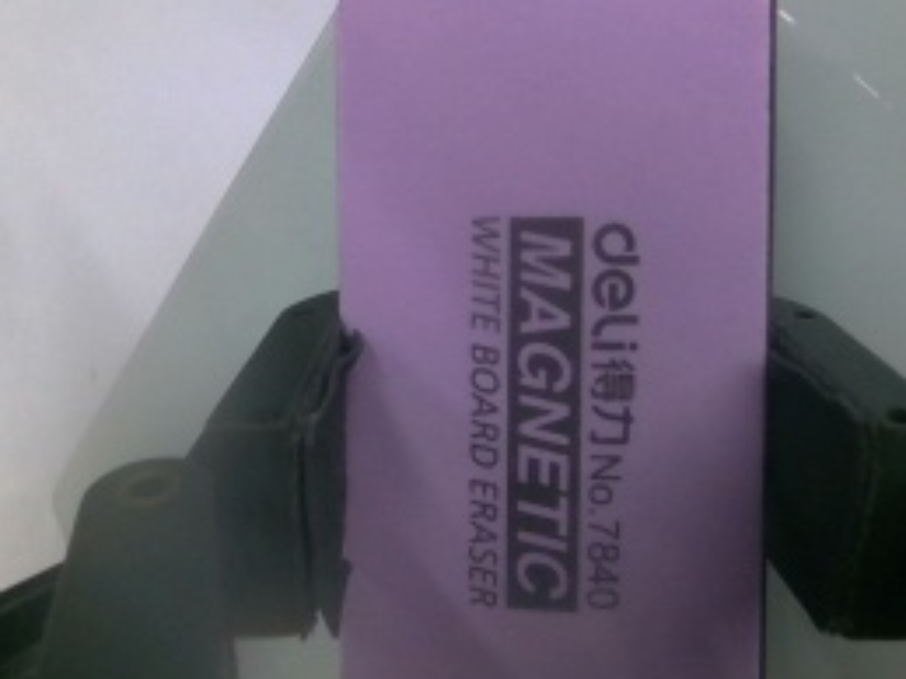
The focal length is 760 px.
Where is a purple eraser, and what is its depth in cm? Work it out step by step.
Location: (554, 57)
Edges: (348, 325), (764, 325)
Apparent span = 764 − 348 = 416 px
Real span ≈ 4.7 cm
Depth = focal length × real span / apparent span = 760 × 4.7 / 416 = 8.6 cm
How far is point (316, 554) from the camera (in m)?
0.074
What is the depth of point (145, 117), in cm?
36.7
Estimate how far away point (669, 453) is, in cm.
8.5
